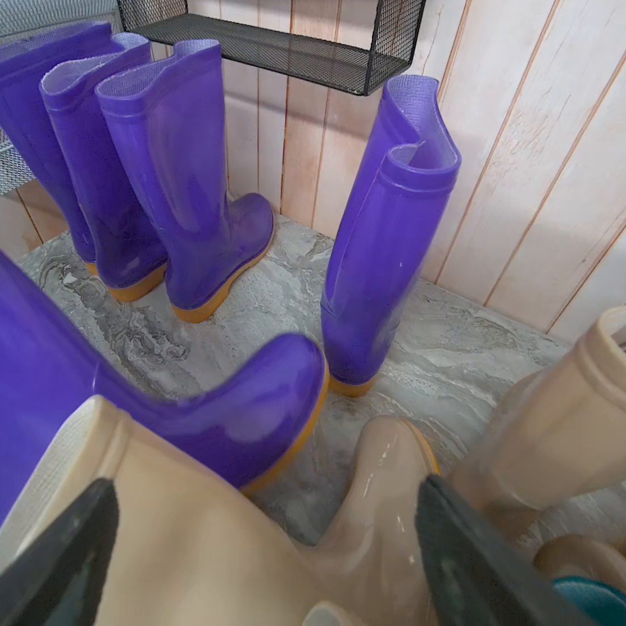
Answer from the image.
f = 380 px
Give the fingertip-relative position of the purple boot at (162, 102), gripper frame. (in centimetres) Relative to the gripper's fingertips, the purple boot at (162, 102) is positioned 9.5 centimetres left, 7.4 centimetres up and 28.9 centimetres forward.
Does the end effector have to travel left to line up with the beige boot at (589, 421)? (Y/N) N.
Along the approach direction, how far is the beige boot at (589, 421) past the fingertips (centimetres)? In the gripper's forward direction, the gap from the tips to the beige boot at (589, 421) measures 5.0 centimetres.
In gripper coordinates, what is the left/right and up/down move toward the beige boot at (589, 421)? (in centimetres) To center the beige boot at (589, 421) on the tool axis, the gripper moves 12.7 centimetres right and 2.5 centimetres down.
